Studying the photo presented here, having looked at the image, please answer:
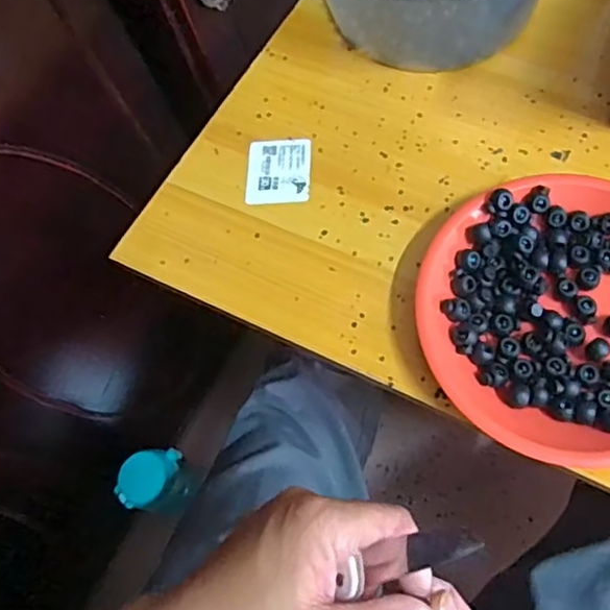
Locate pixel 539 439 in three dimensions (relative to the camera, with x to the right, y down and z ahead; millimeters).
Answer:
(143, 82, 372)

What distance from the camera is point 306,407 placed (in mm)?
632

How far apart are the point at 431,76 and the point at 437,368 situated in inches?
10.11

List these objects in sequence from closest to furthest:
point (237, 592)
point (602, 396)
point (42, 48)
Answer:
1. point (237, 592)
2. point (602, 396)
3. point (42, 48)

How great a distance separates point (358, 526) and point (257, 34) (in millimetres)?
462

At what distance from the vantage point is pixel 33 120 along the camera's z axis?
0.49 metres

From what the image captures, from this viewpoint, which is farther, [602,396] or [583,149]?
[583,149]

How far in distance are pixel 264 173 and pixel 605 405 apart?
0.30m

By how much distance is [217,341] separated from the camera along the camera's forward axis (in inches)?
35.19

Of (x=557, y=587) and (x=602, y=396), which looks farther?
(x=557, y=587)

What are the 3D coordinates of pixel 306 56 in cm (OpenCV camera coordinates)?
(0.2, -21.7, 53.8)

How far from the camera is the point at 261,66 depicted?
54.0 cm

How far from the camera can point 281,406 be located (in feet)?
2.06

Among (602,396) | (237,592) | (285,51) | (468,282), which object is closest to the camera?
(237,592)

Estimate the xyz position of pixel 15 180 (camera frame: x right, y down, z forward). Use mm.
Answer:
(-220, -97, 507)

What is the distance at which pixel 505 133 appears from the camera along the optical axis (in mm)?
471

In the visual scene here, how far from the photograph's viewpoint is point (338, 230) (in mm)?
465

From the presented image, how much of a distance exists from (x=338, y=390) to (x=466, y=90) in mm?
351

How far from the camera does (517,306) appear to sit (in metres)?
0.41

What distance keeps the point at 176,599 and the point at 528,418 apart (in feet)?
0.72

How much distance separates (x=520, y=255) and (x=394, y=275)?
89 mm

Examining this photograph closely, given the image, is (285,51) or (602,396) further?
(285,51)

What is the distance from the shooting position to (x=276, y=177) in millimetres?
493
